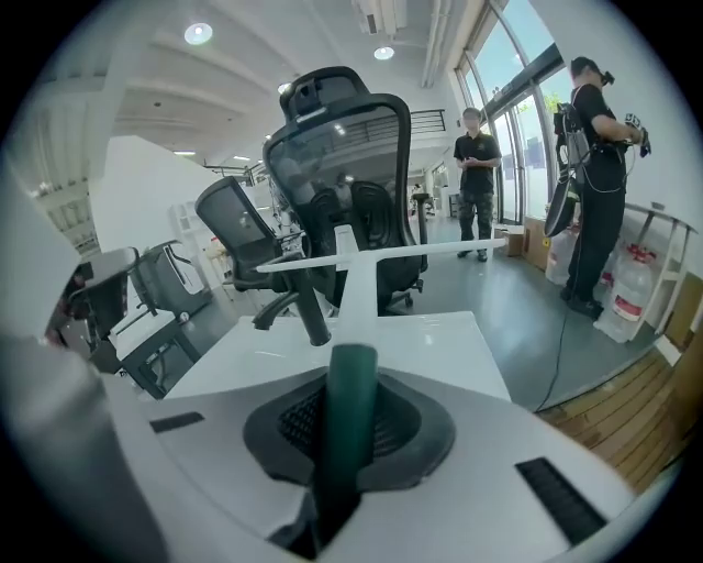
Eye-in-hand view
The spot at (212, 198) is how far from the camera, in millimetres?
589
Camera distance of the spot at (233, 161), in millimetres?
4124
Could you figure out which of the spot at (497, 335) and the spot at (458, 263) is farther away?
spot at (458, 263)
